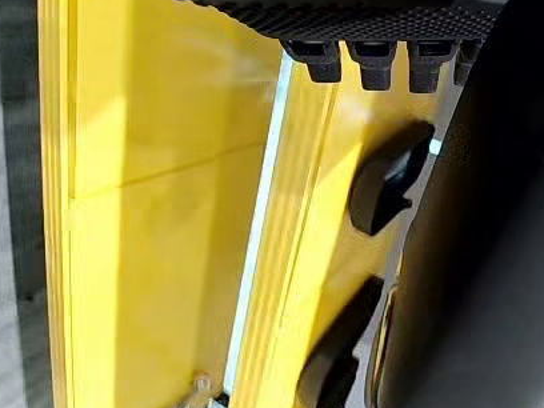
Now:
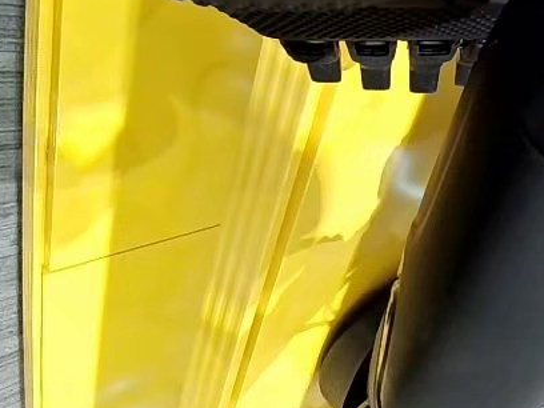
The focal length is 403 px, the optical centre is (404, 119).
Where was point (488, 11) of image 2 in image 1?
on the gripper
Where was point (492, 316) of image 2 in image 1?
on the gripper
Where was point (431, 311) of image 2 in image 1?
on the gripper
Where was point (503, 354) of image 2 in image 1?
on the gripper
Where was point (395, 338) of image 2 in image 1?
on the gripper
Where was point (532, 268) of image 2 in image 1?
on the gripper
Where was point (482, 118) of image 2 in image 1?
on the gripper
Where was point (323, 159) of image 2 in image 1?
out of view
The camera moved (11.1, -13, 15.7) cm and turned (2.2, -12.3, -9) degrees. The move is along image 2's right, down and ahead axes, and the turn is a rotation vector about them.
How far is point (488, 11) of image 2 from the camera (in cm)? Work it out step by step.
In image 1: it moves with the camera, so can't triangulate
Depth by eye ≈ 7.6 cm
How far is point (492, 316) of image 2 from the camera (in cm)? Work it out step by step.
In image 1: it moves with the camera, so can't triangulate
Depth by eye ≈ 6.8 cm
